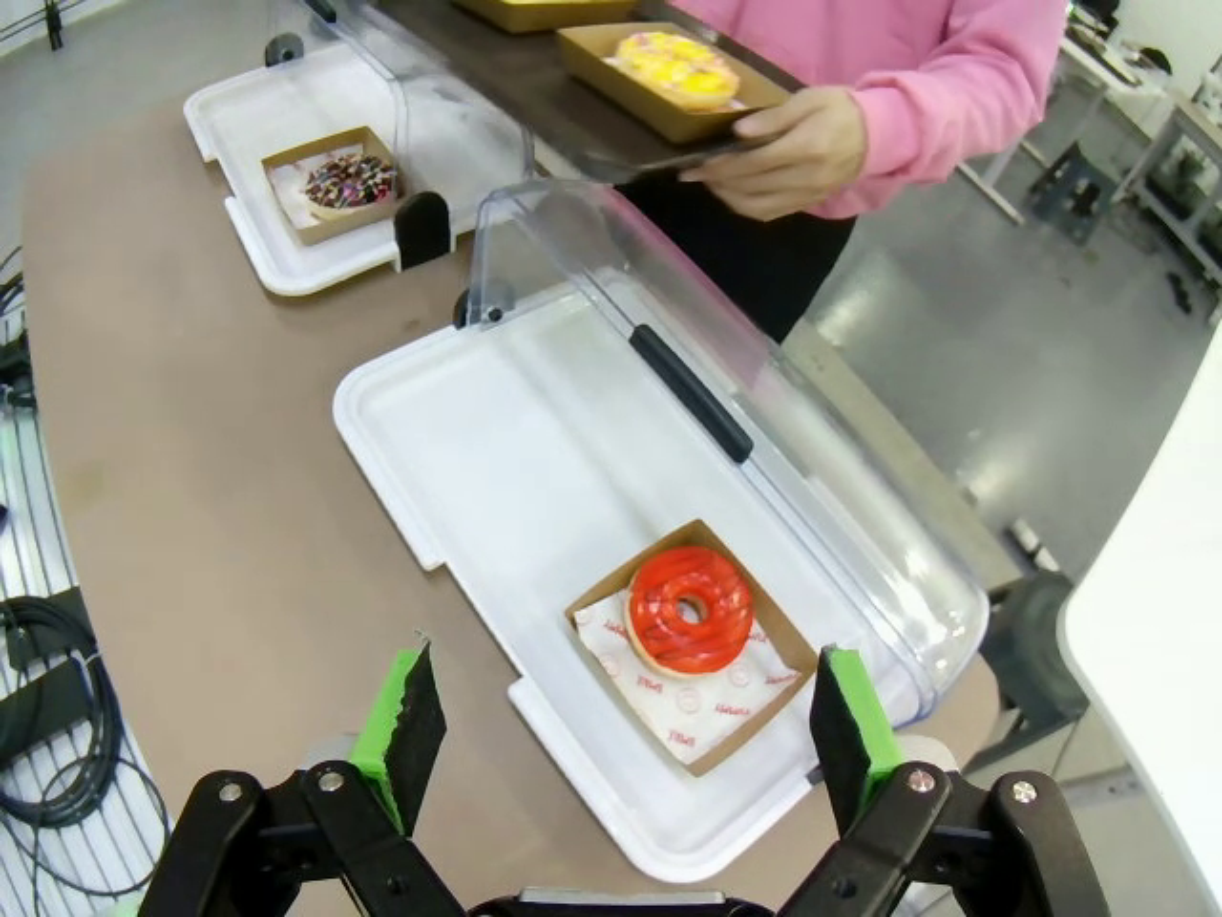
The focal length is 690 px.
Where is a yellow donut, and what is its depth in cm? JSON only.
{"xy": [690, 86], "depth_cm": 41.6}
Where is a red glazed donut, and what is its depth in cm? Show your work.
Location: (697, 577)
Opposite edges: (690, 547), (690, 675)
Apparent size = 675 − 547 = 128 px
Real size ≈ 9.1 cm
Depth = focal length × real size ÷ apparent size = 690 × 9.1 ÷ 128 = 49.1 cm
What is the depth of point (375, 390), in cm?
53.0
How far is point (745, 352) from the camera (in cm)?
39.5
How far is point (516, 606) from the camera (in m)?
0.481
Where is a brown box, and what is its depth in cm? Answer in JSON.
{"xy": [791, 648], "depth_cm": 48.4}
